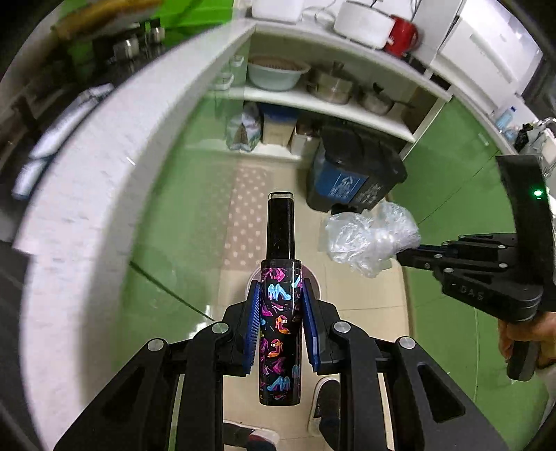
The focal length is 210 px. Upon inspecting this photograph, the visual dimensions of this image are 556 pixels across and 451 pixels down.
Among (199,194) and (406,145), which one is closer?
(199,194)

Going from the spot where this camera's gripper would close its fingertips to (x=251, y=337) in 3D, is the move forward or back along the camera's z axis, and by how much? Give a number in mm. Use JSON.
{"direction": "back", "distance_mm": 49}

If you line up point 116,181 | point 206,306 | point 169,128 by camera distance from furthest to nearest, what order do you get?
point 206,306 → point 169,128 → point 116,181

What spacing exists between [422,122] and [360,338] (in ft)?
4.009

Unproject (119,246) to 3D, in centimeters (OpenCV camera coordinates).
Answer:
(-9.3, 0.7, 9.8)

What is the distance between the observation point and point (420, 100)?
2.745 ft

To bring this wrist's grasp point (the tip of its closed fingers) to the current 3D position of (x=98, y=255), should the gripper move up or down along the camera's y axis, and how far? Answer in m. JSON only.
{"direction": "up", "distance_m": 0.025}

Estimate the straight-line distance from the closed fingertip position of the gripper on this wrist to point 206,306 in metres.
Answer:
0.447

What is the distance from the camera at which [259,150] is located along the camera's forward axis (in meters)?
1.098

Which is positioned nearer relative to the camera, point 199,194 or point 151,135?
point 151,135

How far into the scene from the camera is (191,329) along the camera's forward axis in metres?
0.338

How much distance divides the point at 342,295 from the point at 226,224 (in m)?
0.609

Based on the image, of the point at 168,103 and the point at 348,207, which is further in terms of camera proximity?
the point at 348,207

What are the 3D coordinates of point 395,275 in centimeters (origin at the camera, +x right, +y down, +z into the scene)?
(60.9, 21.4, 100.0)

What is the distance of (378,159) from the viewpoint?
80.5 centimetres

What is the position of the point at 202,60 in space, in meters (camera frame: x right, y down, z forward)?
(-0.098, -0.220, 0.188)

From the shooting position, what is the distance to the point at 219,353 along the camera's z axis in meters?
0.067

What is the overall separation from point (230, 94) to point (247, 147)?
63.5cm

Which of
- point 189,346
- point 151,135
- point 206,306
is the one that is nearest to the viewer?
point 189,346

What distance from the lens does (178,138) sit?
19.0 centimetres

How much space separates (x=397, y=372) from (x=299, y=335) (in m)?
0.057

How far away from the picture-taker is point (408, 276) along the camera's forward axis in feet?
3.188

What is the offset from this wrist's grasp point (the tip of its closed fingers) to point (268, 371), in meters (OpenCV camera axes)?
(-0.006, 0.035, -0.037)

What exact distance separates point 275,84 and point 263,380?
1008 millimetres

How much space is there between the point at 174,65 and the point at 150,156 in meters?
0.164

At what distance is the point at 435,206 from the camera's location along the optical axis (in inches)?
31.38

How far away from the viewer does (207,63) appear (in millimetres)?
187
